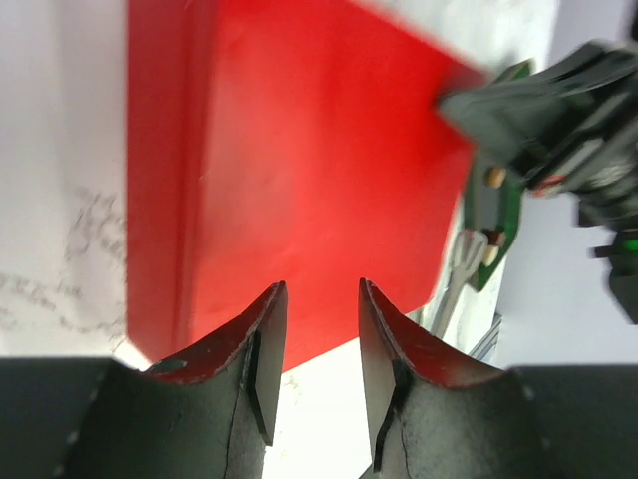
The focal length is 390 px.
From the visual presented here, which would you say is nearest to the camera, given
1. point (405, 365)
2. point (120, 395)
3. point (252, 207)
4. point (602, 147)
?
point (120, 395)

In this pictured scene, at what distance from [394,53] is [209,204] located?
0.13 metres

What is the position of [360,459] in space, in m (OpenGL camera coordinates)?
(0.047, -0.287, -0.509)

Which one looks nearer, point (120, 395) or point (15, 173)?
point (120, 395)

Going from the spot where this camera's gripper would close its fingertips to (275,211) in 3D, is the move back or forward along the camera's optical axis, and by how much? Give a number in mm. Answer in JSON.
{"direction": "forward", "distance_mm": 31}

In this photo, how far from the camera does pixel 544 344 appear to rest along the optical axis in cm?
83.1

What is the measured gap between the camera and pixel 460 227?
0.54 m

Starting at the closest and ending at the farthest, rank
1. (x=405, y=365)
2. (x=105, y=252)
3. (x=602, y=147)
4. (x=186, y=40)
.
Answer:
(x=405, y=365) → (x=186, y=40) → (x=105, y=252) → (x=602, y=147)

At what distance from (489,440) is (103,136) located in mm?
199

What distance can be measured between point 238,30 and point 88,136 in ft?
0.30

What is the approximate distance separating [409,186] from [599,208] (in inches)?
6.46

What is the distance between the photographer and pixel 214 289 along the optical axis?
169 mm

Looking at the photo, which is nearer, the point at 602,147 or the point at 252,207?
the point at 252,207

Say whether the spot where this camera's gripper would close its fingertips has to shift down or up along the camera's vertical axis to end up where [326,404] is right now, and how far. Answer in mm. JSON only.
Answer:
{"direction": "down", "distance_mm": 151}

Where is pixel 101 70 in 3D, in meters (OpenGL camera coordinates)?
(-0.100, 0.077, -0.173)

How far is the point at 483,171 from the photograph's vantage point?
1.806 ft

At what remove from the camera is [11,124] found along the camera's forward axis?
0.509ft

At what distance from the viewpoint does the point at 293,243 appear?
0.642 ft

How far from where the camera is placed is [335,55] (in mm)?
175

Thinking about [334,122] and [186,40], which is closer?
[186,40]

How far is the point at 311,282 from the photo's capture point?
216 millimetres

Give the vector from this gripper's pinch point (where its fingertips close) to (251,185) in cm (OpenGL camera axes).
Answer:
(-2.9, 4.2, -1.6)

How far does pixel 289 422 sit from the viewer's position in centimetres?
36.2

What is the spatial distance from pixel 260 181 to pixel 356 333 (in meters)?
0.14

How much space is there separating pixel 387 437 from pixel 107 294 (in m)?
0.18

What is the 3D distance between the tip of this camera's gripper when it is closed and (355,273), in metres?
0.10

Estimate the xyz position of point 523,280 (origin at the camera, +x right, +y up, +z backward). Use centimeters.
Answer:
(41.6, -8.3, -81.0)
